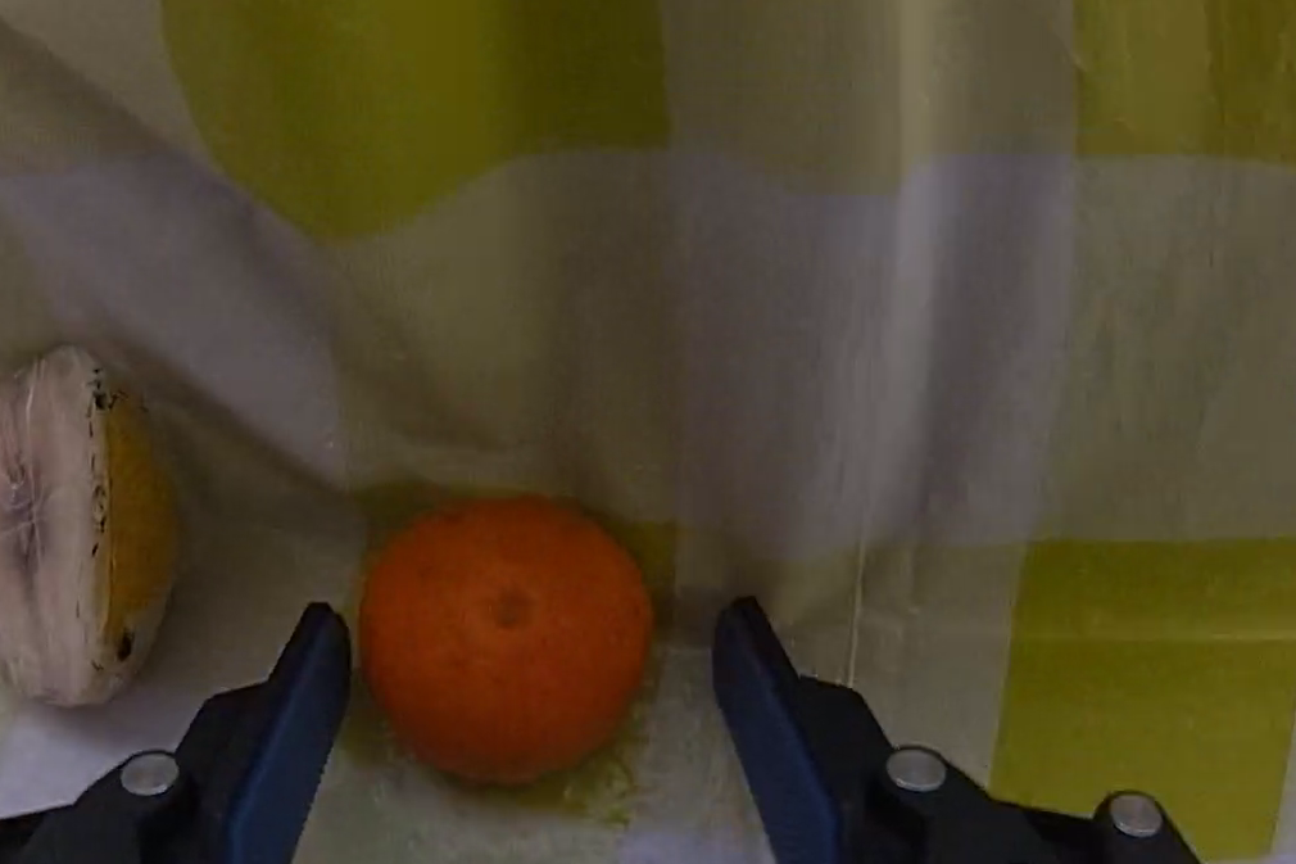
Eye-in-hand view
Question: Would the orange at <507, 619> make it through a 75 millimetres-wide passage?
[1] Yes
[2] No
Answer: 1

